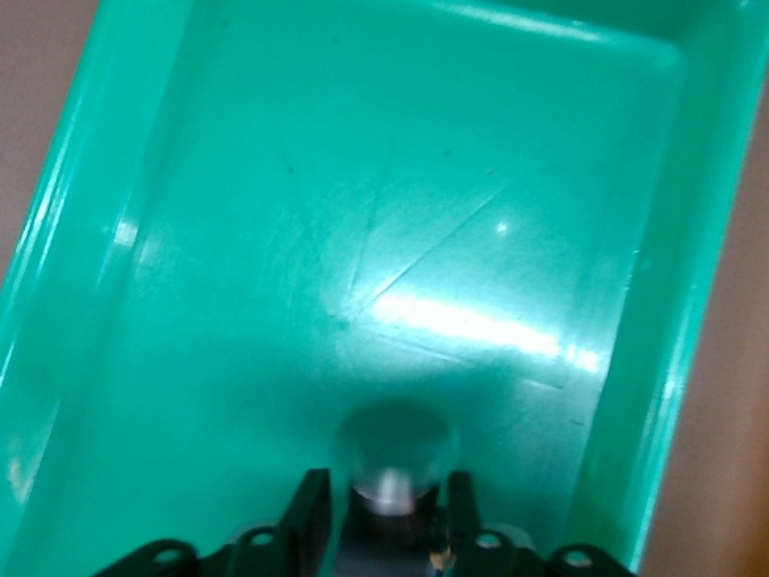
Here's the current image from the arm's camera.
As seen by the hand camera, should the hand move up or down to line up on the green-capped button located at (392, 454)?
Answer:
The answer is up.
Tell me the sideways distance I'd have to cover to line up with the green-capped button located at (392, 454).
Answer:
Probably 0.1cm to the right.
